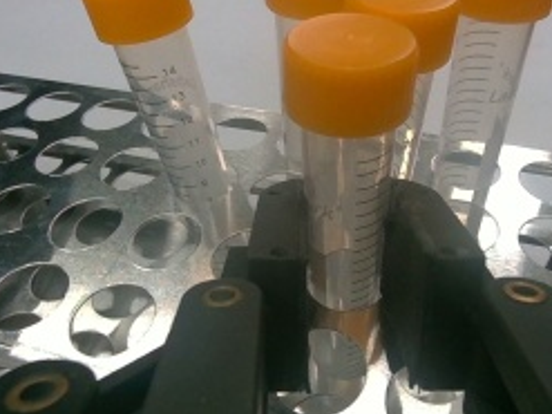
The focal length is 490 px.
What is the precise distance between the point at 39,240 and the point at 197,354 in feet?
0.27

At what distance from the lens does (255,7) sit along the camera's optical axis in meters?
0.41

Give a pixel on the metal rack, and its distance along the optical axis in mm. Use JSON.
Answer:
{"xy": [5, 236], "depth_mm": 129}

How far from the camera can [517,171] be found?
0.13 meters

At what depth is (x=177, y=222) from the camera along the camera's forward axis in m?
0.13

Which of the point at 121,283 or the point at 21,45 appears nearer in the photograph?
the point at 121,283

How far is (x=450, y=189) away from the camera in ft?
0.42

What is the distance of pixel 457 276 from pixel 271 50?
12.18 inches

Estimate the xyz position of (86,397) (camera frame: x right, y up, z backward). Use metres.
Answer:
(-0.022, -0.022, -0.058)

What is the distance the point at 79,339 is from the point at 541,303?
9.1cm

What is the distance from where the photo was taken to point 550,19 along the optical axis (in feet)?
1.19

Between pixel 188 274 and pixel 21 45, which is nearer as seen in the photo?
pixel 188 274

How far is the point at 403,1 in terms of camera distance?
0.270 feet

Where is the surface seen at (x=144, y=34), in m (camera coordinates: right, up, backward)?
(-0.026, 0.034, -0.100)

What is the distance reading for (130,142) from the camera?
0.15 metres

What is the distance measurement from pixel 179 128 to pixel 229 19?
1.023ft

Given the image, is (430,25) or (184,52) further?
(184,52)

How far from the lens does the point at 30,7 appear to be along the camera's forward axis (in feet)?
1.46
